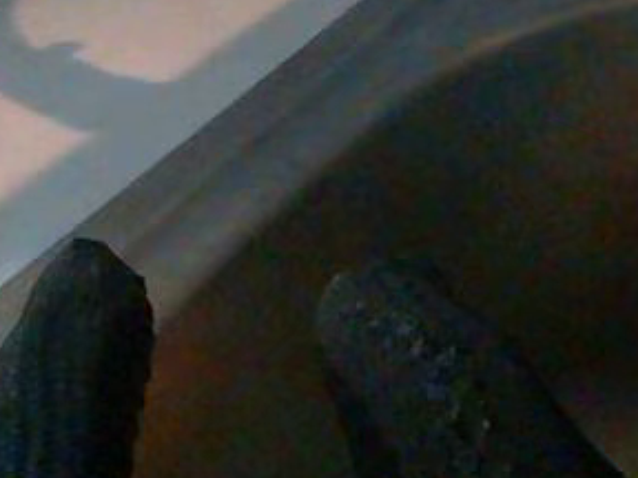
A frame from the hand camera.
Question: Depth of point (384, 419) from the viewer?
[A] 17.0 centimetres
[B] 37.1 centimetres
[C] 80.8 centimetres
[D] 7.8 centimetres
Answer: [D]

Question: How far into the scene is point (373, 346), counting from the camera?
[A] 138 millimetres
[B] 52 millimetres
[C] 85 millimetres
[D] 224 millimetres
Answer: [C]

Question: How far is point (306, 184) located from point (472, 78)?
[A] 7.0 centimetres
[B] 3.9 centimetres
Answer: [A]

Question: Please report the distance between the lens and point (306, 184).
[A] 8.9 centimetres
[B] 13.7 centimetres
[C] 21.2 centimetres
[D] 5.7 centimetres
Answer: [C]

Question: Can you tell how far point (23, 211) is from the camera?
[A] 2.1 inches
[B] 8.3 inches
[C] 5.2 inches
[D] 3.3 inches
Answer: [B]

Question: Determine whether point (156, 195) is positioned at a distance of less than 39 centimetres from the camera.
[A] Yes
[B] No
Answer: [A]

